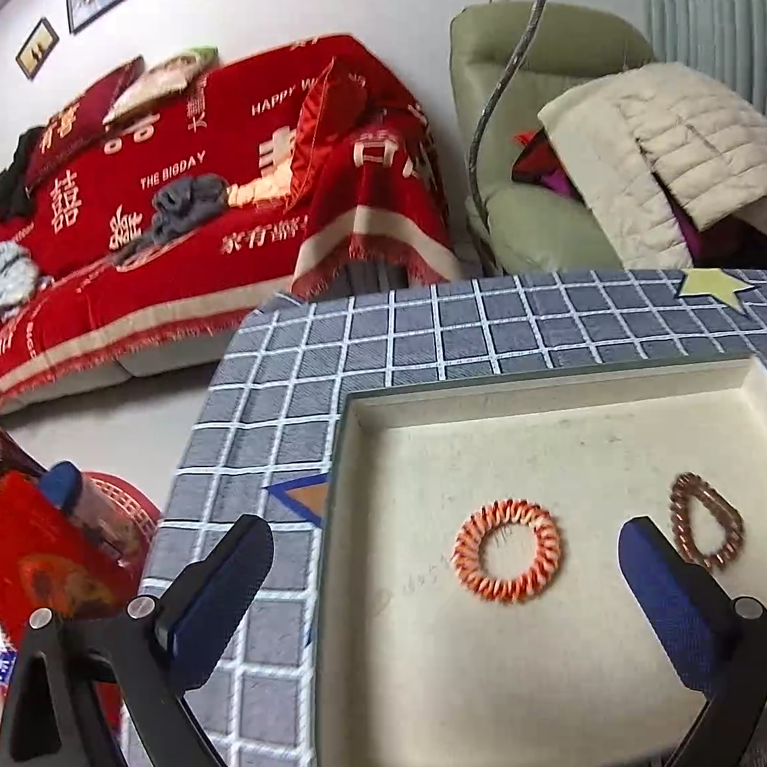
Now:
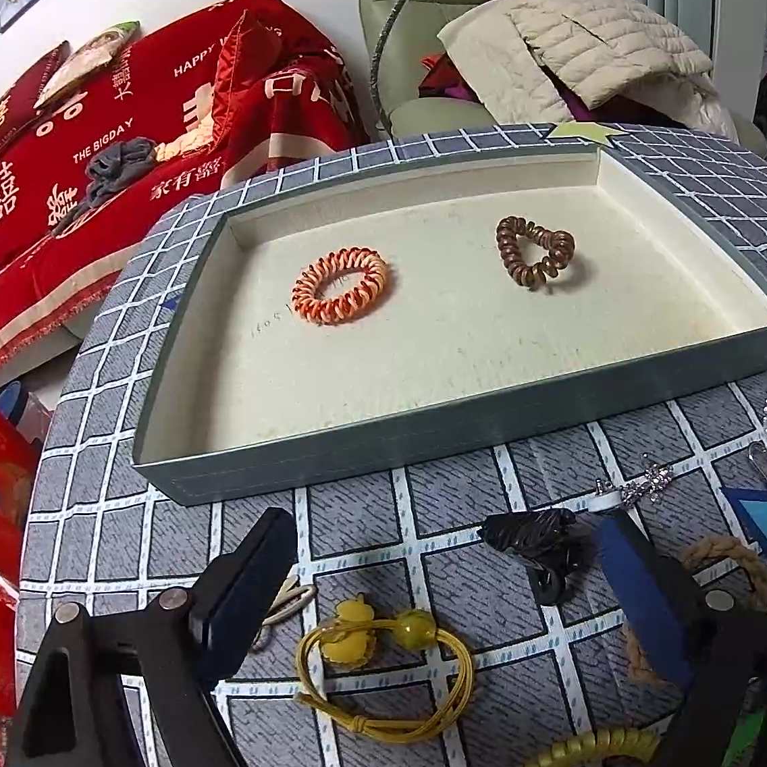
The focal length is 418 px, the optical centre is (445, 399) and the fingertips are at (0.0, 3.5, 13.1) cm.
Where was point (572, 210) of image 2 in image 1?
[725, 436]
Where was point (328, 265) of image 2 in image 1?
[492, 518]
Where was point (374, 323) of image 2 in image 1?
[548, 611]
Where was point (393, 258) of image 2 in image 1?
[557, 509]
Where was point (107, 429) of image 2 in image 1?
[223, 655]
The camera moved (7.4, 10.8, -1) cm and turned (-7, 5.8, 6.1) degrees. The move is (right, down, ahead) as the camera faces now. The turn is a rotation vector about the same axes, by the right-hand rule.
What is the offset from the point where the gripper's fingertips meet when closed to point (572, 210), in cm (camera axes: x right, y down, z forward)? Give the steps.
Match in image 1: (725, 436)
Lens distortion: too large to triangulate
Estimated depth ≈ 26.0 cm
Right of the camera ≈ 8.8 cm
Down from the camera ≈ -13.1 cm
From the fingertips = (right, down, depth) − fingertips = (8.8, -13.1, 26.0) − (0.0, 3.5, 13.1) = (8.8, -16.6, 12.9) cm
Between the fingers? no
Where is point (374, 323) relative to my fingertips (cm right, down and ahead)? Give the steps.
Match in image 1: (548, 611)
Lens distortion: too large to triangulate
Estimated depth ≈ 20.1 cm
Right of the camera = (x − centre x) × depth ÷ focal length = (374 − 445) × 20.1 ÷ 418 = -3.4 cm
Down from the camera = (y − centre y) × depth ÷ focal length = (323 − 399) × 20.1 ÷ 418 = -3.7 cm
From the fingertips = (right, down, depth) − fingertips = (-3.4, -3.7, 20.1) − (0.0, 3.5, 13.1) = (-3.4, -7.2, 7.0) cm
Between the fingers? no
